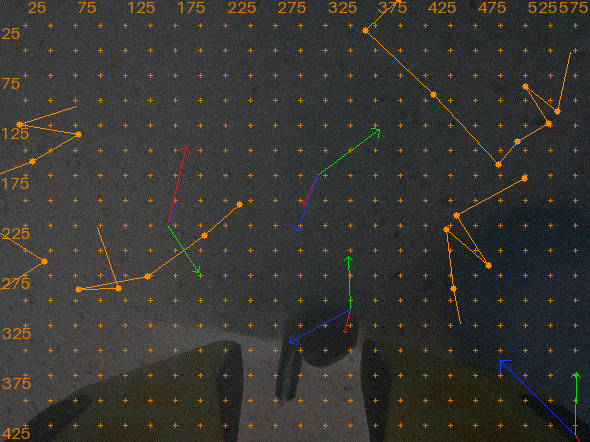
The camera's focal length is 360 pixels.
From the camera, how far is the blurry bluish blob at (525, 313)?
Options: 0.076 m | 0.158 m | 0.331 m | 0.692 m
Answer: 0.076 m
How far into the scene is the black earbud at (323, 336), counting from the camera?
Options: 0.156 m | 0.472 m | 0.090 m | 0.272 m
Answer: 0.090 m
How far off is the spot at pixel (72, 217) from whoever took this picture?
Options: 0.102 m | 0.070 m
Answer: 0.102 m
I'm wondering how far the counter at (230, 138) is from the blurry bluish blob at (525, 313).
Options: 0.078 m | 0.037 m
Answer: 0.078 m
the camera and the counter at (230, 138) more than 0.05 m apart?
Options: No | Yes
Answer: Yes
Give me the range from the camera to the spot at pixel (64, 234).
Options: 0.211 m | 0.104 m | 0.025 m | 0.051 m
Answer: 0.104 m
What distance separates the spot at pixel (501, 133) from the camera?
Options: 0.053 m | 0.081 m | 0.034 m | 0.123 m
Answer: 0.081 m
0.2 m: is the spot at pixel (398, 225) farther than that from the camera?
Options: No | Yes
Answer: No
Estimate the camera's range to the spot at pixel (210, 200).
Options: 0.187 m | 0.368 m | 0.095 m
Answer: 0.095 m
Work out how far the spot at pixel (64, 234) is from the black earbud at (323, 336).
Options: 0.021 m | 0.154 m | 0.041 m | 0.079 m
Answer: 0.079 m
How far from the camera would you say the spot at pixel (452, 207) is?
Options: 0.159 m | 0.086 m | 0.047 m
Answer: 0.086 m
